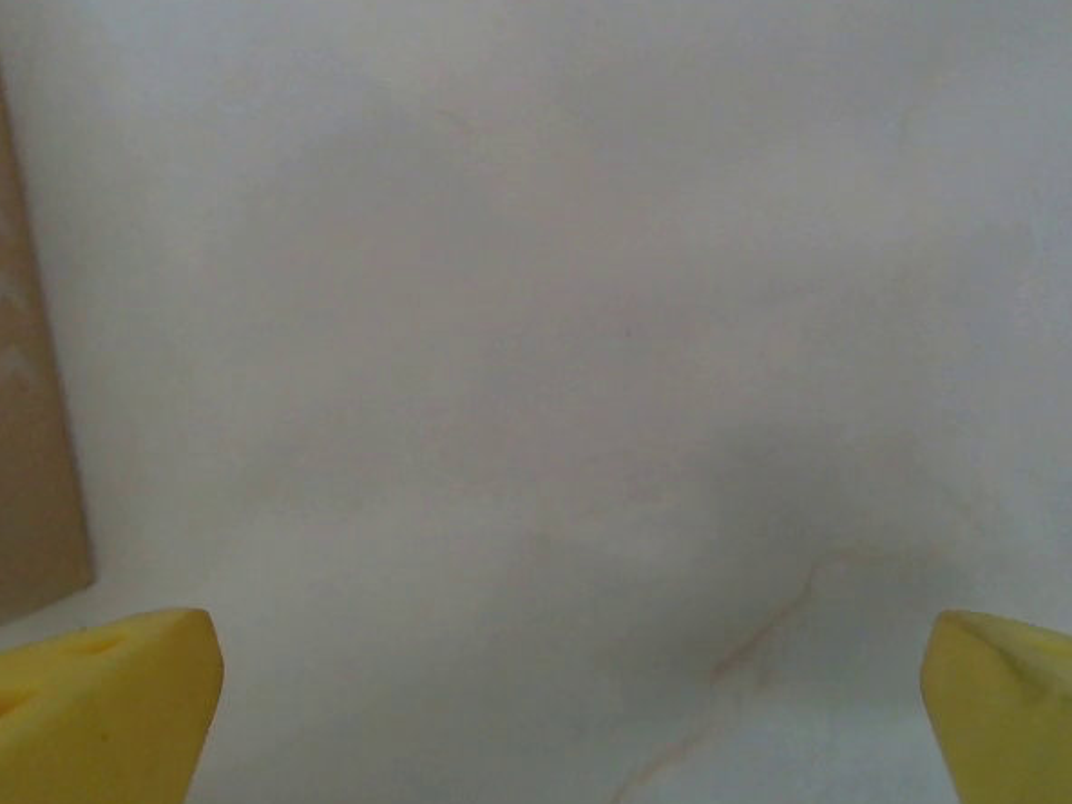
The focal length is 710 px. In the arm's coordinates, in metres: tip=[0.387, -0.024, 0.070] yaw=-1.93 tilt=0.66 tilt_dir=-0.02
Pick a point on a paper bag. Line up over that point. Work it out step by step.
Paper bag: at (19, 431)
Where the gripper would land: (635, 597)
Gap right in the image ≈ -0.149 m
Gap up in the image ≈ 0.036 m
Image right, in the arm's axes = (cos(yaw), sin(yaw)) = (cos(-1.93), sin(-1.93)) = (-0.352, -0.936)
Image up, in the arm's axes = (-sin(yaw), cos(yaw)) = (0.936, -0.352)
Move = gap right × image right + gap up × image up = -0.149 × (-0.352, -0.936) + 0.036 × (0.936, -0.352) = (0.086, 0.127) m
New position = tip + move = (0.387, -0.024) + (0.086, 0.127) = (0.473, 0.103) m
Distance to move = √(0.086² + 0.127²) = 0.153 m
Lined up before the move (within 0.02 m)? 0.153 ≥ 0.02, so no
